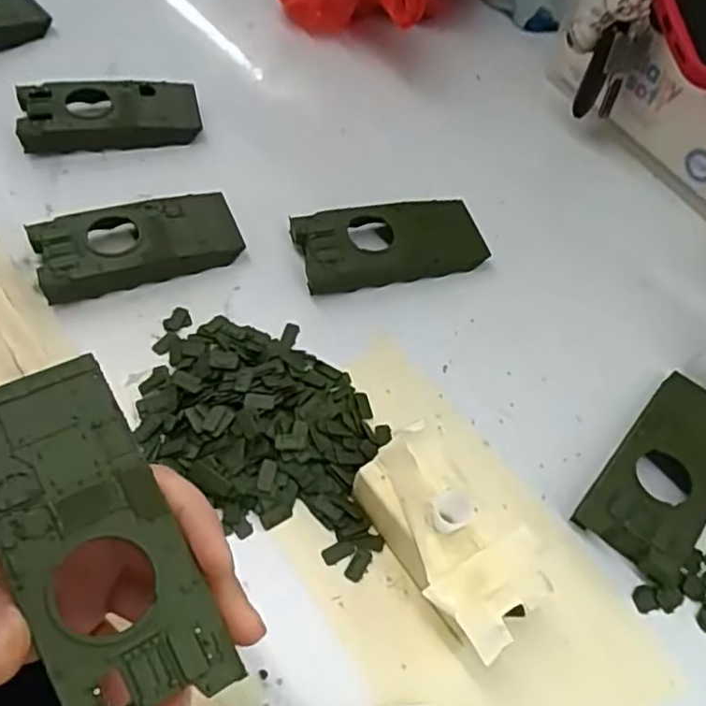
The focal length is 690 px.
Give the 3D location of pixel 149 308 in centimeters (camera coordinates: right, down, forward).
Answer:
(-10.6, -2.3, 35.6)

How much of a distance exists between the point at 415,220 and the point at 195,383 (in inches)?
6.07

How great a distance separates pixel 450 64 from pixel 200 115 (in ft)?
0.639

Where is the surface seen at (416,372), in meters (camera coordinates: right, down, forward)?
(0.033, 0.010, 0.351)

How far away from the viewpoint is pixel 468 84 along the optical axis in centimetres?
50.0

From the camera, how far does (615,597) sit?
298 millimetres

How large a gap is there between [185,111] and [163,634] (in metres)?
0.330

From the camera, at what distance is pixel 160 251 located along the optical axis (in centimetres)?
36.0

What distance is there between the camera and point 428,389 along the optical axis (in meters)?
0.346

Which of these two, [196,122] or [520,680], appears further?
[196,122]

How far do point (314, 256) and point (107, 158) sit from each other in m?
0.158

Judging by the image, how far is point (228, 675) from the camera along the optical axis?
0.193 m

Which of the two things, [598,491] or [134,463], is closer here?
[134,463]

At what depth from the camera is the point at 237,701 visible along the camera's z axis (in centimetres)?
26.0

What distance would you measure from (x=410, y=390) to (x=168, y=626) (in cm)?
18.3

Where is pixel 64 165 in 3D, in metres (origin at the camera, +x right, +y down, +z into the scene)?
(-0.174, -0.112, 0.411)

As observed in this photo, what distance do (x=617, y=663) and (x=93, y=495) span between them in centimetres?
22.3

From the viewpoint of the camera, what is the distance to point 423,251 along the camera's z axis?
1.240 feet

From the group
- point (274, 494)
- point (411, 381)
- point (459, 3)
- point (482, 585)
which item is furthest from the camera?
point (459, 3)

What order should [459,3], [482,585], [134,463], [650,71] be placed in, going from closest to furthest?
1. [134,463]
2. [482,585]
3. [650,71]
4. [459,3]

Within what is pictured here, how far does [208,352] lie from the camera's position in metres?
0.341

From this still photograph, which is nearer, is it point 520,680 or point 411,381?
point 520,680

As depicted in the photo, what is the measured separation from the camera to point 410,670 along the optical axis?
0.273 meters
